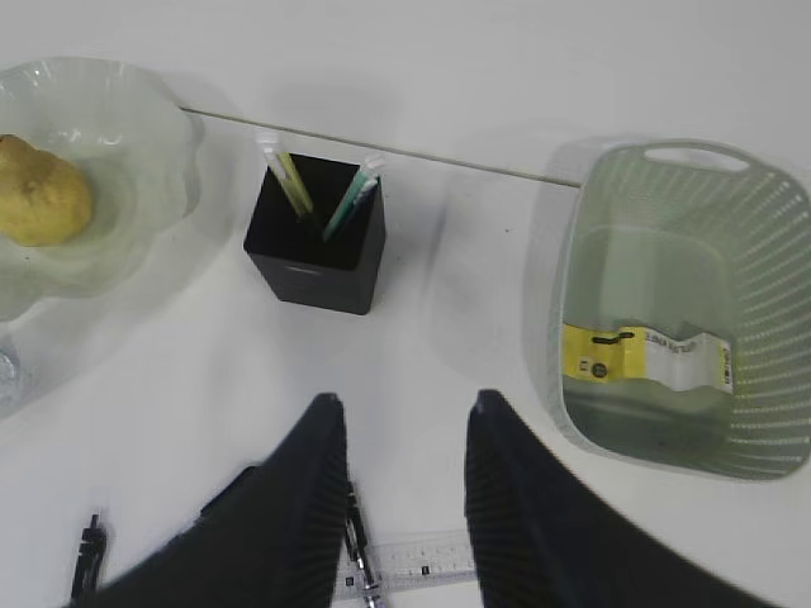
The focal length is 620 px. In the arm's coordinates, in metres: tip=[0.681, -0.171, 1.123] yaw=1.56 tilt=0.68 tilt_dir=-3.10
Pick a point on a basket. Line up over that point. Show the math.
Basket: pixel (688, 246)
Spot straight below the gripper: (414, 431)
Error right in the picture ≈ 0.214 m
Error up in the picture ≈ 0.136 m
Picture right, in the arm's axes = (cos(yaw), sin(yaw)) = (cos(1.56), sin(1.56)) = (0.011, 1.000)
Picture up, in the arm's axes = (-sin(yaw), cos(yaw)) = (-1.000, 0.011)
Move = error right × picture right + error up × picture up = 0.214 × (0.011, 1.000) + 0.136 × (-1.000, 0.011) = (-0.134, 0.215) m
New position = tip + move = (0.681, -0.171) + (-0.134, 0.215) = (0.547, 0.044) m
Length of the move = √((-0.134)² + 0.215²) = 0.253 m
Lined up before the move (within 0.02 m)? 0.253 ≥ 0.02, so no
